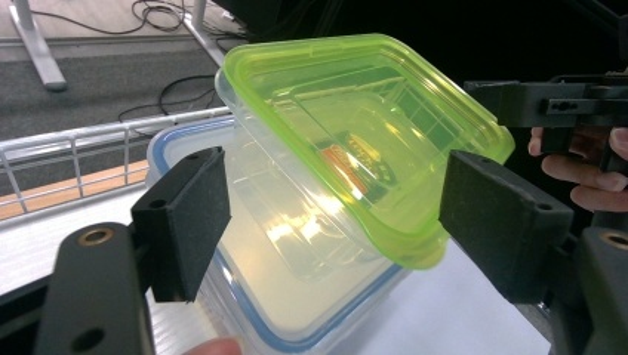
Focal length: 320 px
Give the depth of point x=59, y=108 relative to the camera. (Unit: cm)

120.7 centimetres

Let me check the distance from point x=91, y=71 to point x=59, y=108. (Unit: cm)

26.5 centimetres

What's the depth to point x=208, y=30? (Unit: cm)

194.5 centimetres

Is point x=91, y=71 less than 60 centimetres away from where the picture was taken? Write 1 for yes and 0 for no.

0

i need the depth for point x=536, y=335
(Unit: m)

0.548 metres

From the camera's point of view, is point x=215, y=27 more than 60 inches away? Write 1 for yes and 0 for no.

1

